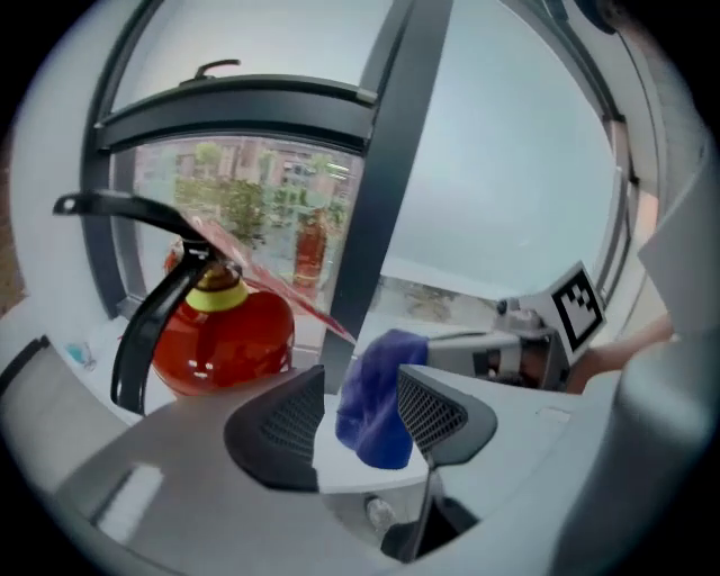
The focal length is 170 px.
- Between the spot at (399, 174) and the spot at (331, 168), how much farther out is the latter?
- 0.101m
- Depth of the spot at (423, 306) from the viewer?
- 0.556m
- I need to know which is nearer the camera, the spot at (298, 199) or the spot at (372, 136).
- the spot at (372, 136)
